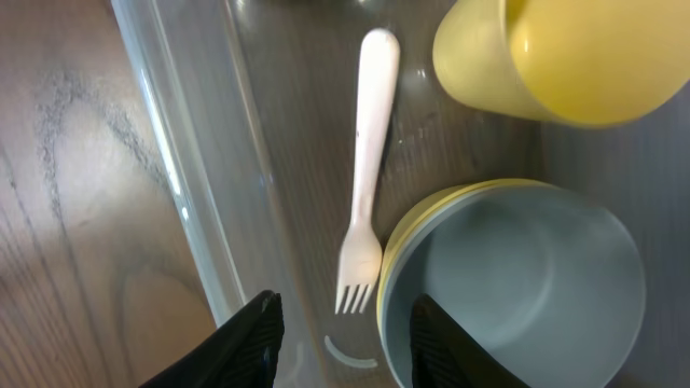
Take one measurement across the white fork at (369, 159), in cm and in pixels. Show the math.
Physical size ≈ 15.9 cm
Endpoints: (356, 309), (381, 29)
Size in the image = √((381 - 356)² + (309 - 29)²) = 281 px
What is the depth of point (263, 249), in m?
0.206
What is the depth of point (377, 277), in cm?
20.3
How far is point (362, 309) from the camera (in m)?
0.215
